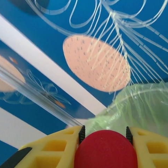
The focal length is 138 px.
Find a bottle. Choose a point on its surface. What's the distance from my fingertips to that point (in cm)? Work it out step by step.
Where the fingertips would meet: at (106, 133), depth ≈ 9.4 cm
Bottle: at (105, 152), depth ≈ 6.9 cm
Ahead = object depth - fingertip depth = 6.9 - 9.4 = -2.5 cm
Right of the fingertips ≈ -0.1 cm
Down from the fingertips ≈ 0.1 cm
Distance = sqrt(ahead^2 + right^2 + down^2) = sqrt((-2.5)^2 + (-0.1)^2 + 0.1^2) = 2.5 cm
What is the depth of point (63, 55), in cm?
33.4
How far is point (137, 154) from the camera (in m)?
0.06
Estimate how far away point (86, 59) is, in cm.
30.5
